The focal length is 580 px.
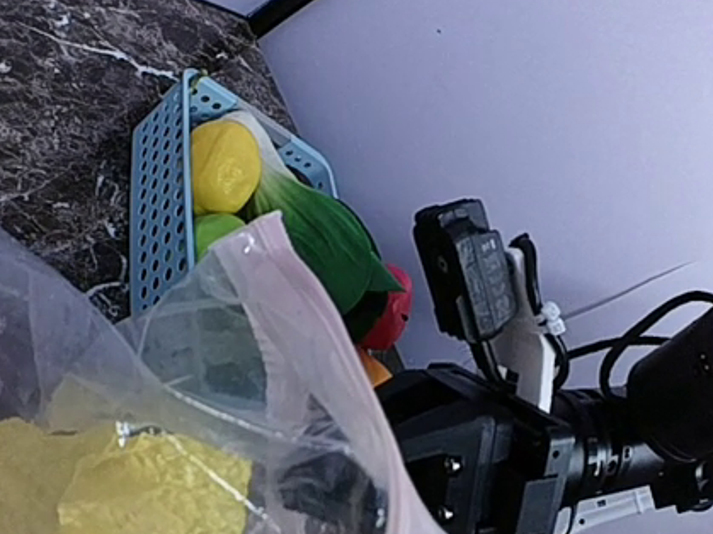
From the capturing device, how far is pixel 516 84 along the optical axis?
2.415ft

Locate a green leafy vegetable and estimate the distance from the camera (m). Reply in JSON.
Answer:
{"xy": [324, 238], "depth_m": 0.421}

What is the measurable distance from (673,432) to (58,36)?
55.2 cm

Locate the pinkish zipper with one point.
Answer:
(341,366)

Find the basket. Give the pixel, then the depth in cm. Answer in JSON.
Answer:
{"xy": [157, 196], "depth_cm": 42.4}

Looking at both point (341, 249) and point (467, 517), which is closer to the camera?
point (467, 517)

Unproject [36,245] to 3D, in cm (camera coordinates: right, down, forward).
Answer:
(-22.2, -1.8, 36.5)

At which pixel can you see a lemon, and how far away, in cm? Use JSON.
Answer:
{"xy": [222, 165], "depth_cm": 41.6}

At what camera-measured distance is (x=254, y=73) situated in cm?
75.5

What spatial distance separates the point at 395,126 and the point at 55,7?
48.7cm

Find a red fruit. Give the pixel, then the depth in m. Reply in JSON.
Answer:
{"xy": [388, 312], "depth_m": 0.459}

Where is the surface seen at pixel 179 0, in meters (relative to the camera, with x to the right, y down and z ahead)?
(-0.222, -0.341, 0.668)

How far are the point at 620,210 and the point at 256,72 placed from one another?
1.686 feet

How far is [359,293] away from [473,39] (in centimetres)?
51.1

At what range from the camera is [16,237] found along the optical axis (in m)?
0.35

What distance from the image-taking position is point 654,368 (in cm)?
23.4

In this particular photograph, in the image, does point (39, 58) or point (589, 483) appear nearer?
point (589, 483)

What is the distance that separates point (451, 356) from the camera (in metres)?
0.80

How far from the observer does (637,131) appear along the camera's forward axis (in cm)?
67.4

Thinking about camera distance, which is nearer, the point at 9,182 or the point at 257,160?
the point at 9,182

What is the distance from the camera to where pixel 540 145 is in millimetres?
730

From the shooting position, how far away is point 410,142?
80.7cm
